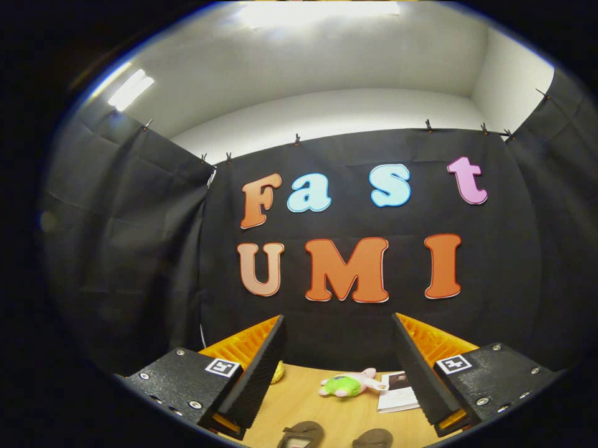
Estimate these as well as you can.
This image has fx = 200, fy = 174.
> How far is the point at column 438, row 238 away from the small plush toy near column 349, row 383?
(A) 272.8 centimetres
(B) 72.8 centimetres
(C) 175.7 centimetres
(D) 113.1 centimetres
(B)
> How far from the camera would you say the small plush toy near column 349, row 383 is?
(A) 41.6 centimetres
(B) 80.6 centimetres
(A)
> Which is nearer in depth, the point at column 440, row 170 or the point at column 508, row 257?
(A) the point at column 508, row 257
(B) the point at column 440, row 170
(A)
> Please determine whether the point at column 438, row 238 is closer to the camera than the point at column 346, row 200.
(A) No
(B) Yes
(B)
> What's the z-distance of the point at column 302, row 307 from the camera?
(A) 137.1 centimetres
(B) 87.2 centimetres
(B)
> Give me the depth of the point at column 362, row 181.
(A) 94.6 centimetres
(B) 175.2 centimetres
(A)
